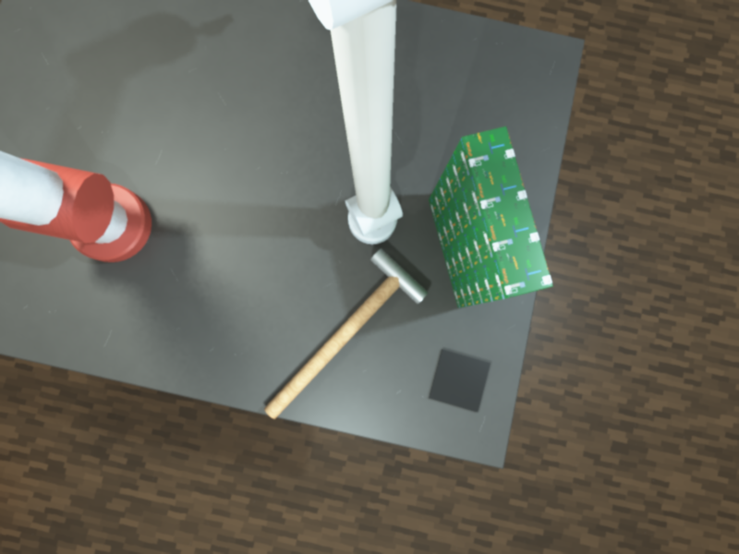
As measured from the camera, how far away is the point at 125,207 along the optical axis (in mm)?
826

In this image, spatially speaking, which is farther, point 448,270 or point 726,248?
point 726,248

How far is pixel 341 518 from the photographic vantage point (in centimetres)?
169.9

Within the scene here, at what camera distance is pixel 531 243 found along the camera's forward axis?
573 millimetres

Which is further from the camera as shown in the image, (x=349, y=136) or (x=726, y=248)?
(x=726, y=248)

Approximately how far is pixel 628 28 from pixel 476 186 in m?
1.802

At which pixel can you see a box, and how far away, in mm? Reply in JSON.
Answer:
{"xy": [487, 222], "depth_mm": 574}

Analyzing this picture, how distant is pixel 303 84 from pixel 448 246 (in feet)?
1.300

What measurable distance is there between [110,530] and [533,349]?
1589mm

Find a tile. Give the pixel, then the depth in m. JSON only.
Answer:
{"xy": [459, 380], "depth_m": 0.836}

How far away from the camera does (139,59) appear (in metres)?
0.889

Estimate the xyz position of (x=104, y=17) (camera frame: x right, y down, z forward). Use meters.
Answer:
(-0.480, -0.471, 0.896)

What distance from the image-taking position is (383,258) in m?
0.834

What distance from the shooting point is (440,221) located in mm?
821

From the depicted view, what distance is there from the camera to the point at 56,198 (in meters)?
0.636

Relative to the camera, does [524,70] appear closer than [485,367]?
No

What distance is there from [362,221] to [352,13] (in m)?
0.449

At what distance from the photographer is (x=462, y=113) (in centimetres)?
89.0

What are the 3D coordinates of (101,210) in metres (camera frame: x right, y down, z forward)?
(-0.386, -0.096, 0.712)

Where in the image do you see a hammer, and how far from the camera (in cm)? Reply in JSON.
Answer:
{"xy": [349, 329], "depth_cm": 82.1}
